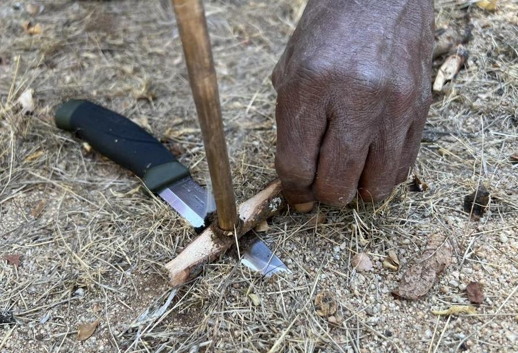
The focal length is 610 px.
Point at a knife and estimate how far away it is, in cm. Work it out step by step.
Location: (154, 170)
Endpoints: (69, 101), (287, 271)
Apparent span = √((287 − 69)² + (271 − 101)²) = 276 px
Physical span ≈ 19.0 cm
Depth = focal length × physical span / apparent span = 610 × 19.0 / 276 = 42.0 cm
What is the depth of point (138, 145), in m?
0.425
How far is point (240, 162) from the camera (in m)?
0.436
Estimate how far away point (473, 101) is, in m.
0.451
